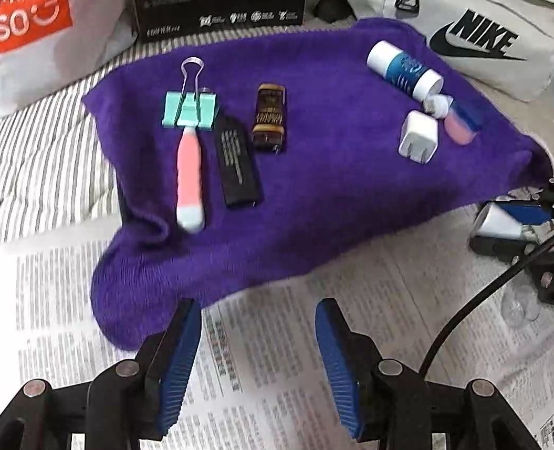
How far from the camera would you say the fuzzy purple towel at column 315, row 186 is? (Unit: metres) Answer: 0.217m.
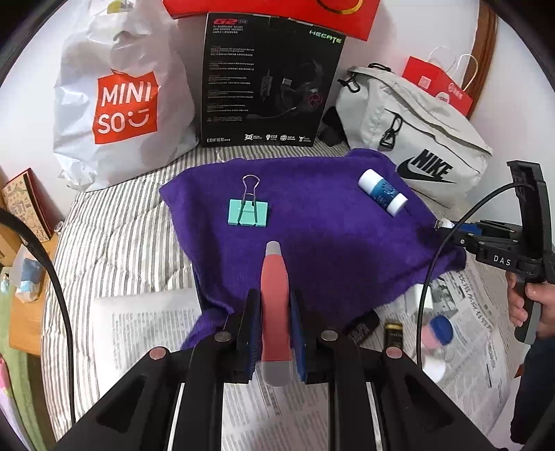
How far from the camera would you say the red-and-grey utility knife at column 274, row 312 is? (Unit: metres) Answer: 0.109m.
